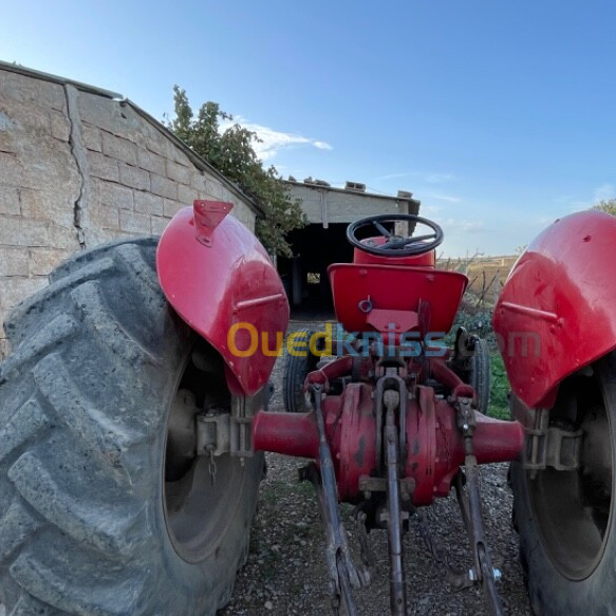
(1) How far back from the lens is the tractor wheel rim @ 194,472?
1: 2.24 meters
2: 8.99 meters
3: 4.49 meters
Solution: 1
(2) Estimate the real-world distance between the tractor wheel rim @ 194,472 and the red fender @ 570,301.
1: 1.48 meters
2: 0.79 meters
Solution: 1
